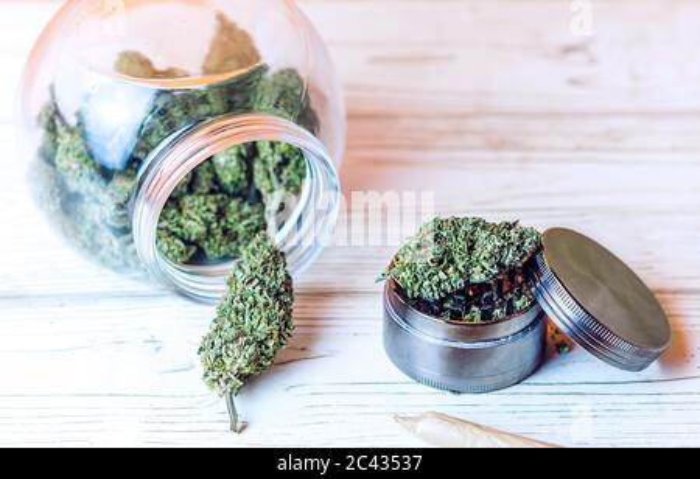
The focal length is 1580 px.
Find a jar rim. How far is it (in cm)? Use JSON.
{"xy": [203, 150], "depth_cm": 49.7}
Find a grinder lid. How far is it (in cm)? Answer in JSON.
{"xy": [599, 300], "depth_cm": 48.2}
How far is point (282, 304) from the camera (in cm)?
49.4
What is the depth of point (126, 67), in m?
0.516
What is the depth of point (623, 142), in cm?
61.5
